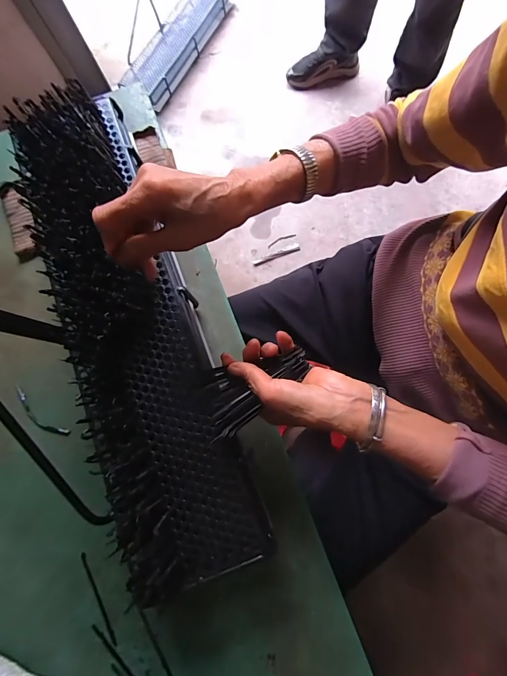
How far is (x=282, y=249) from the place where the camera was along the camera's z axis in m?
1.117

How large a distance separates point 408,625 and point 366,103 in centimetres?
179.7

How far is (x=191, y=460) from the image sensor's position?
0.358 metres

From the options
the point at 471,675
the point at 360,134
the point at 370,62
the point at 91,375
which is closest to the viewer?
the point at 360,134

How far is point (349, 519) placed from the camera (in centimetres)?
42.7

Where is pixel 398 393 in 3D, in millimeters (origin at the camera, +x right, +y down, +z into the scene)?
(194, 73, 423)

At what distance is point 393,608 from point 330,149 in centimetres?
126.0

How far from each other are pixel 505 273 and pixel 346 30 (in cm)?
136.1

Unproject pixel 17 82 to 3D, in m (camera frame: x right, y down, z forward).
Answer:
(-0.857, -0.935, 1.188)

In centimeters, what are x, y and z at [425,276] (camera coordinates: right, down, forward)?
(20.1, -7.2, 36.4)

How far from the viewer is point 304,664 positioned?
1.269 feet

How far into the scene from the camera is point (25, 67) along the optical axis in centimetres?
115.1

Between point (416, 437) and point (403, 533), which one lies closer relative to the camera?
point (416, 437)

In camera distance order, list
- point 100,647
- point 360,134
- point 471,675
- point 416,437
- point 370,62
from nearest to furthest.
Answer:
point 416,437 → point 360,134 → point 100,647 → point 471,675 → point 370,62

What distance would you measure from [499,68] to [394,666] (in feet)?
4.211

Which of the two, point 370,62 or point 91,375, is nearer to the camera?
point 91,375

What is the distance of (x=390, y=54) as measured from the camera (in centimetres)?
110.7

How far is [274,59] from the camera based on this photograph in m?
1.309

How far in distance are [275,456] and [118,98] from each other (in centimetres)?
62.1

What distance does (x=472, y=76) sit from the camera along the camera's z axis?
0.225 m

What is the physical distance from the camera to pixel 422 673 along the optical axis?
2.878ft

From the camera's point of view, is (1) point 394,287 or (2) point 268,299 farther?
(2) point 268,299

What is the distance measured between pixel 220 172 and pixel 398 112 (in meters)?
1.039
